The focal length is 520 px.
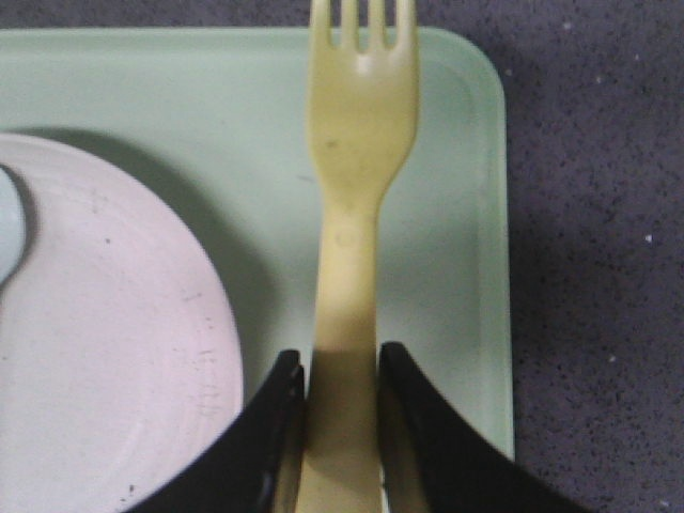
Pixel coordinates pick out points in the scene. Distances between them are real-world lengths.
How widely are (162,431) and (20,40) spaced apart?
17.2 cm

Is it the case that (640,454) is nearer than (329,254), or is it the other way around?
(329,254)

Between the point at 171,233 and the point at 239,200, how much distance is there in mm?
32

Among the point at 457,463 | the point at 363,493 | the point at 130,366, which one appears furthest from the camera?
the point at 130,366

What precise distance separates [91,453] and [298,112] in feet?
0.529

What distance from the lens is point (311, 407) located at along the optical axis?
0.346 feet

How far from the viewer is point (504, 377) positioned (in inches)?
8.28

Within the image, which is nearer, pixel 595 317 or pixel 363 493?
pixel 363 493

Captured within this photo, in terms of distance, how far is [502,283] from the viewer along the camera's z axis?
214 millimetres

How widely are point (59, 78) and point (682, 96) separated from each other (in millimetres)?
265

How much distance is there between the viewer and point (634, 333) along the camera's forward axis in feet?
0.724

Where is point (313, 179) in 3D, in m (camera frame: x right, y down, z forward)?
(-0.011, -0.028, 0.222)

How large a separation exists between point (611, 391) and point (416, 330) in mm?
84

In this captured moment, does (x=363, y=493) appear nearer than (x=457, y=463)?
No

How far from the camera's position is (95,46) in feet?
0.733

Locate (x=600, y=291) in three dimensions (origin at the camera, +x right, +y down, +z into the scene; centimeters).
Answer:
(10.9, 2.0, 22.2)

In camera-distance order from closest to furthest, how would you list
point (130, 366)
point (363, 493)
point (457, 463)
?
point (457, 463)
point (363, 493)
point (130, 366)

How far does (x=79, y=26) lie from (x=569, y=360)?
24.8 centimetres

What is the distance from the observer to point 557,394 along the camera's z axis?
0.718 ft

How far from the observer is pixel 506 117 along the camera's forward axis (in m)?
0.227

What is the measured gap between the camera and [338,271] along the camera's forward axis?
113 mm

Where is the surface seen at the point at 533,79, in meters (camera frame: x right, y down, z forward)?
(0.084, -0.071, 0.228)

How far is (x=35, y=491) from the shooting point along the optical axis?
8.19 inches
